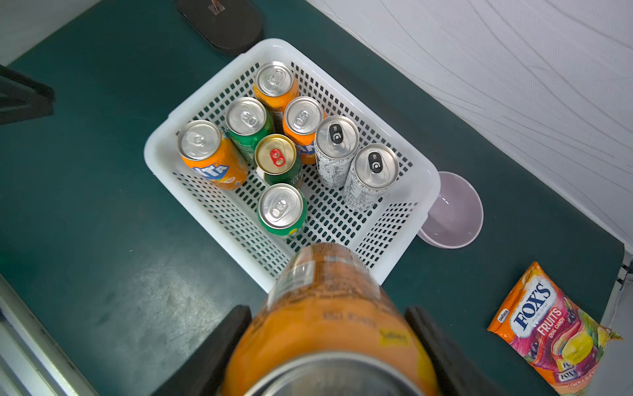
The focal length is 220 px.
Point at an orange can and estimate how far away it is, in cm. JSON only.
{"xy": [209, 154], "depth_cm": 28.5}
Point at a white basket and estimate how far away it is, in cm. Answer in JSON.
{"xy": [376, 233], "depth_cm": 36.0}
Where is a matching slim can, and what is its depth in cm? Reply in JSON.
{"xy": [337, 142], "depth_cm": 26.9}
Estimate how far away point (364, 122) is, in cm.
34.3
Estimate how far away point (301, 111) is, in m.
0.31
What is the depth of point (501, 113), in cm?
40.9
